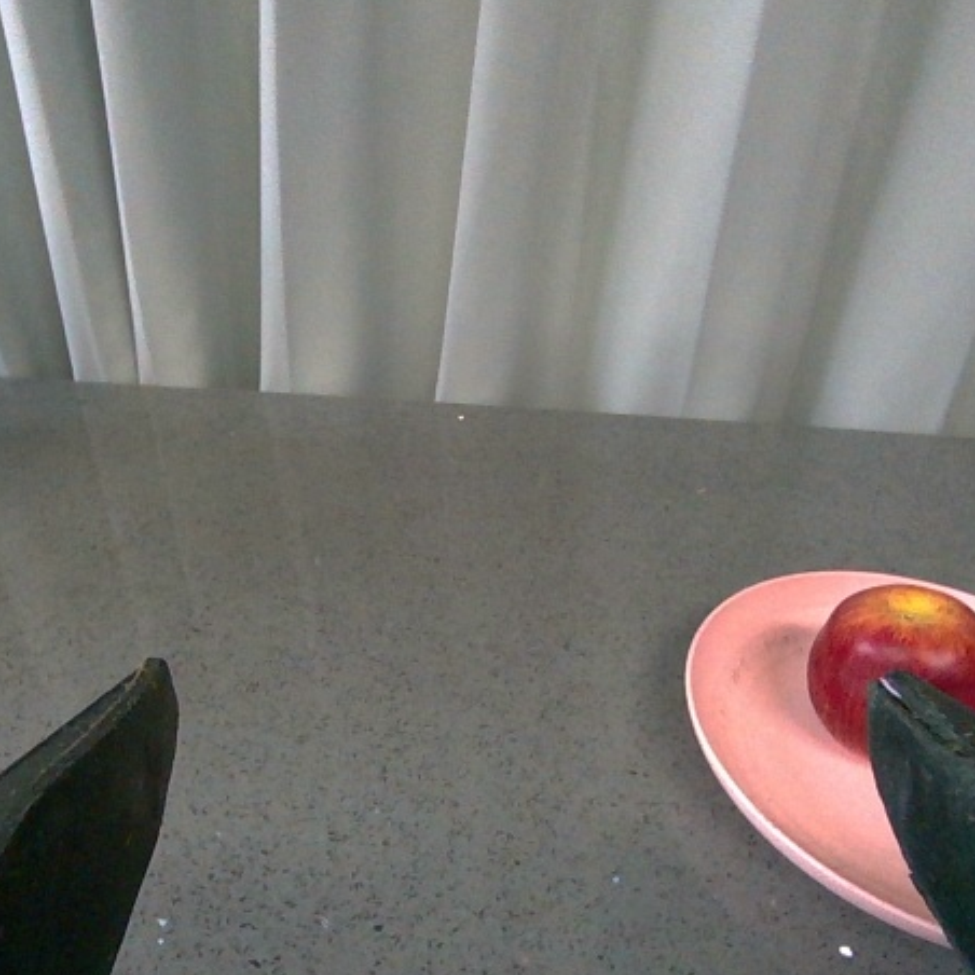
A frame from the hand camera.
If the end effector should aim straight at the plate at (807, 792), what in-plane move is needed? 15.7 centimetres right / 22.8 centimetres down
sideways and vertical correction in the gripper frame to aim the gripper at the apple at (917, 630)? 20.0 centimetres right / 15.8 centimetres down
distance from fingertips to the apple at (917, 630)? 33.5 centimetres
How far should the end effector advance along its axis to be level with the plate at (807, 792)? 19.0 centimetres
